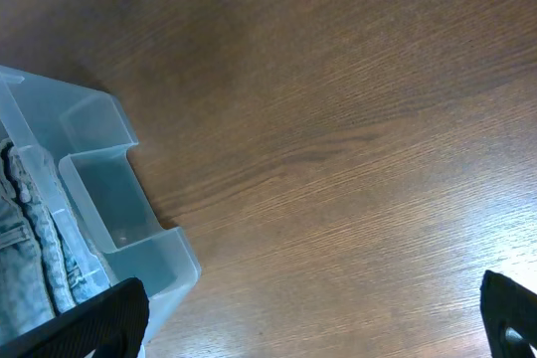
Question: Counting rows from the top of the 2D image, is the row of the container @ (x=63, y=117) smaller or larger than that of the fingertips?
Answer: Smaller

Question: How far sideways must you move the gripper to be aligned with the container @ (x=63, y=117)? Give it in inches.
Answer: Left: 10.8in

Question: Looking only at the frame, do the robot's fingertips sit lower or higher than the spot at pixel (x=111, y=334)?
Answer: Higher

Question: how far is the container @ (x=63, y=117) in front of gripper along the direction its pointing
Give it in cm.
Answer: Around 28.7cm

